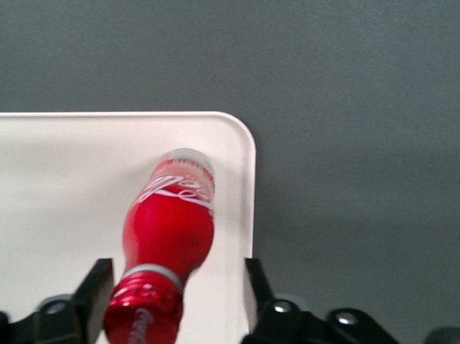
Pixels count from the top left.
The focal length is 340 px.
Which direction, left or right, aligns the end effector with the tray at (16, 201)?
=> left
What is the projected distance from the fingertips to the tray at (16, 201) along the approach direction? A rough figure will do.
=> about 6 in
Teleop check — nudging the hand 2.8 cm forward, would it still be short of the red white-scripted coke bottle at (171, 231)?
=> no
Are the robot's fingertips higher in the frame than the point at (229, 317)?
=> yes
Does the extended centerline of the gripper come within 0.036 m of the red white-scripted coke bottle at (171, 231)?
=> yes
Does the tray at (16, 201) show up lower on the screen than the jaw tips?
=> no
